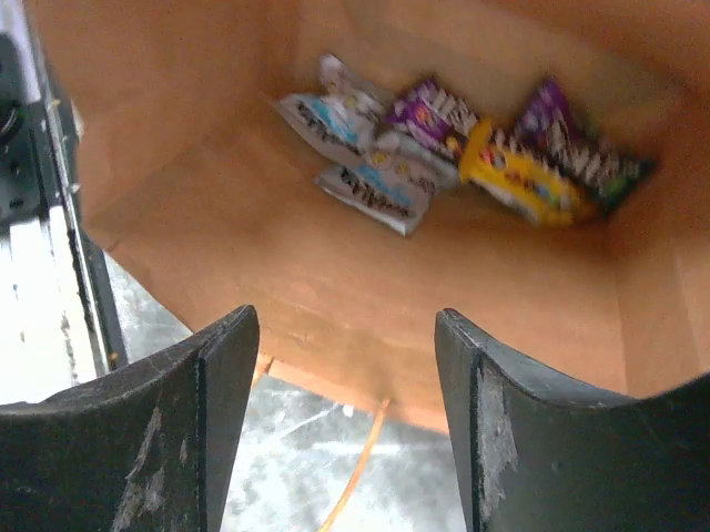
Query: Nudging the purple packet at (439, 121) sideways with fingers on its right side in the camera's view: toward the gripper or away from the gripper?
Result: toward the gripper
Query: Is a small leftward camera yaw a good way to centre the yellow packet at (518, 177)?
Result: no
